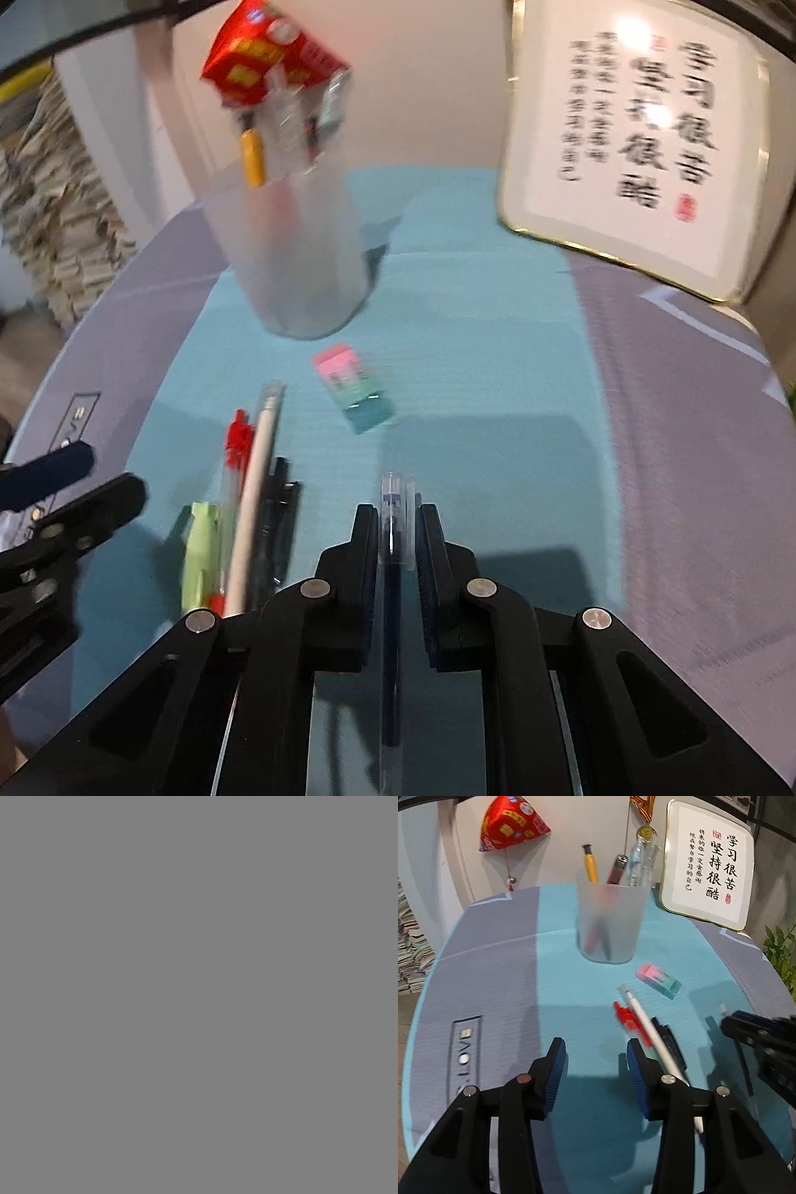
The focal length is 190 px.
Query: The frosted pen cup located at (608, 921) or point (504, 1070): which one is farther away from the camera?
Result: the frosted pen cup located at (608, 921)
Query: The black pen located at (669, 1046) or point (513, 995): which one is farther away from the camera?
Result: point (513, 995)
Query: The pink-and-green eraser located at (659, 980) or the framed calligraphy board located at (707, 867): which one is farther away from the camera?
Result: the framed calligraphy board
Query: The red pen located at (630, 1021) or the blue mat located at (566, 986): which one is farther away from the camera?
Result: the blue mat
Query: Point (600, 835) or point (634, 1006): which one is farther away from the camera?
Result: point (600, 835)
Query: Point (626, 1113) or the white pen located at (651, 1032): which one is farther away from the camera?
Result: the white pen located at (651, 1032)
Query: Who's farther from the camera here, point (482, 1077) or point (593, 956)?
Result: point (593, 956)
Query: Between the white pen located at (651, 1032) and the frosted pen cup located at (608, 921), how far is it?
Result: 106 mm
